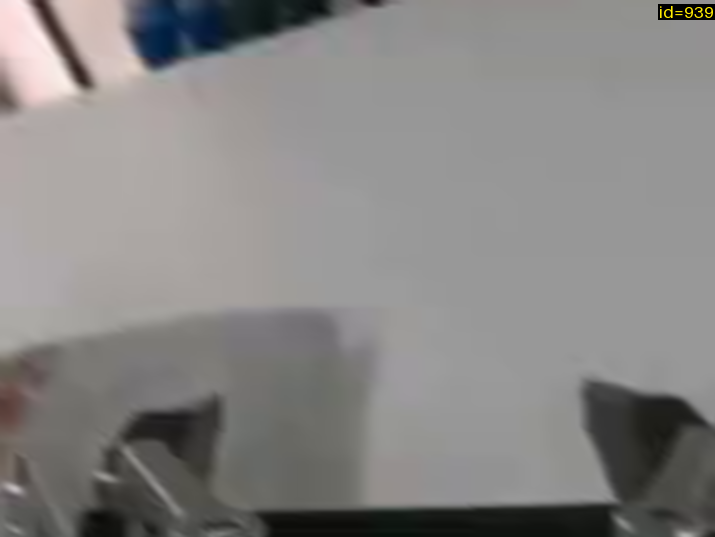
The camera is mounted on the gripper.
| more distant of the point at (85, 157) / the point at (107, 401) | The point at (85, 157). |
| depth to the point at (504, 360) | 321 mm. |
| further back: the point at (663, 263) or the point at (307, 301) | The point at (307, 301). |
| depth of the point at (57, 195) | 518 mm. |
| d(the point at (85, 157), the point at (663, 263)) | 324 mm. |
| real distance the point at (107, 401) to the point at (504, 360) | 148 mm. |
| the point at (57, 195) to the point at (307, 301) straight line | 197 mm. |
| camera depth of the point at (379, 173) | 427 mm. |
